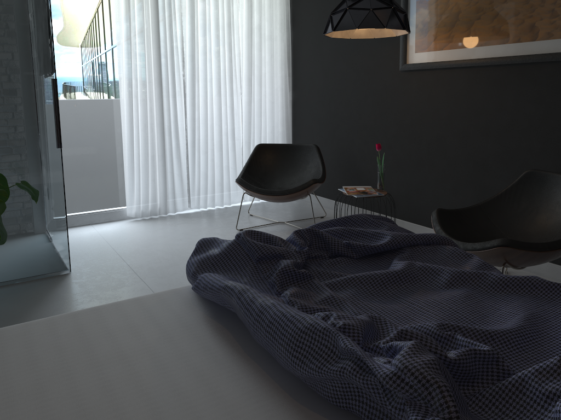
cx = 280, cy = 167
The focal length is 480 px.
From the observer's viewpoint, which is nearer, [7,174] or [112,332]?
[112,332]

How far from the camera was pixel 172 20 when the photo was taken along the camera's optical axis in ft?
14.6

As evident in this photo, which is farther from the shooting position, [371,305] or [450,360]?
[371,305]

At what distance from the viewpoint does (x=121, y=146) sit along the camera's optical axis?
4.52 metres

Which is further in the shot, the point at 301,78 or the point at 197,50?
the point at 301,78

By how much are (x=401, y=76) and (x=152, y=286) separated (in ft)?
8.18

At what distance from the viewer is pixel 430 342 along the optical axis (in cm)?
110

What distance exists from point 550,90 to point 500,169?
60cm

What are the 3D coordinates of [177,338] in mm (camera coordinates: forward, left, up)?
(1447, 307, -515)

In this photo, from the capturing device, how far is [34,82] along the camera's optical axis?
296 centimetres

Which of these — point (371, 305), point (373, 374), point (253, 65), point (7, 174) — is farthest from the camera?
point (253, 65)

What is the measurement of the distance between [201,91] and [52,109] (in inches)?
74.5

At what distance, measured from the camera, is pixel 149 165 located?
15.0 feet

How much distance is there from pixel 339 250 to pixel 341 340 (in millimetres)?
800

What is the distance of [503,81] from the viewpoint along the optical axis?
3.18 meters

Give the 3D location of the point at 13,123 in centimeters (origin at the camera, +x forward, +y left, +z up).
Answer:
(293, 161, 26)

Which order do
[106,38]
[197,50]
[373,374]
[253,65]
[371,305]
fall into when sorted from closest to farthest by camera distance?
[373,374], [371,305], [106,38], [197,50], [253,65]

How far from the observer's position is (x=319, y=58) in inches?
190

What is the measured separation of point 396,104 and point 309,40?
54.4 inches

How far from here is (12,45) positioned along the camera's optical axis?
287 centimetres

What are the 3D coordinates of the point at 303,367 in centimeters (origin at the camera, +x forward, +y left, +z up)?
(107, -5, -44)

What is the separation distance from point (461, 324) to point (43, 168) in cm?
265

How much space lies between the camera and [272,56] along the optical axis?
199 inches
